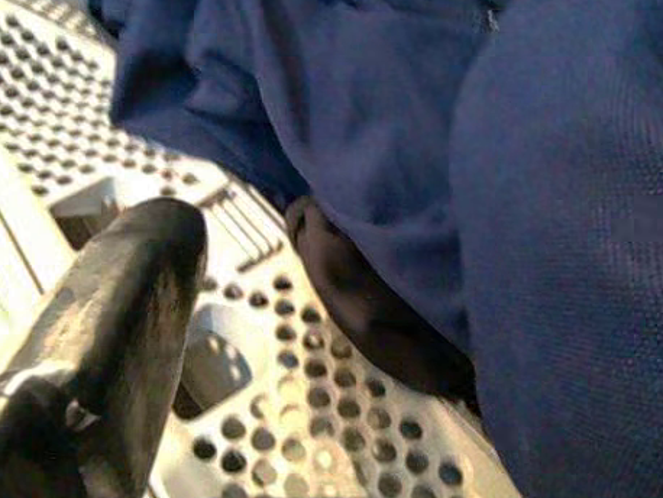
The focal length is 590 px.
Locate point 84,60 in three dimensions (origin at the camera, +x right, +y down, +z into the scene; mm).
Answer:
(-86, -66, 197)

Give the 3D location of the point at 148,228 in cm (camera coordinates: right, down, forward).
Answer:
(-2.6, -0.3, 8.1)

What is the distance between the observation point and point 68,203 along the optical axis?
0.550ft

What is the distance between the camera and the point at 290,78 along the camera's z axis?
0.518ft

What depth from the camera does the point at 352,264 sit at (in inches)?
5.43

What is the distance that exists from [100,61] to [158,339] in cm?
15.5

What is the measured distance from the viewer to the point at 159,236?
8.0 cm

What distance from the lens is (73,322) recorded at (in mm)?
62

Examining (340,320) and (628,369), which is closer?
(628,369)

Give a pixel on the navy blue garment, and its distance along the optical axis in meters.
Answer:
[339, 89], 0.150 meters

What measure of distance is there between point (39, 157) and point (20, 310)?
0.066 meters

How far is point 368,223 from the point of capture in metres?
0.129

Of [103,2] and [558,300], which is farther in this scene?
[103,2]

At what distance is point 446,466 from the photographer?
0.409ft

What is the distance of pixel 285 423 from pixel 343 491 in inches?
0.74

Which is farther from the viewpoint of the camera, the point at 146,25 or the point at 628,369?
the point at 146,25

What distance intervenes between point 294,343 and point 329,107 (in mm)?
60

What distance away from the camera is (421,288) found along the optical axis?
123mm
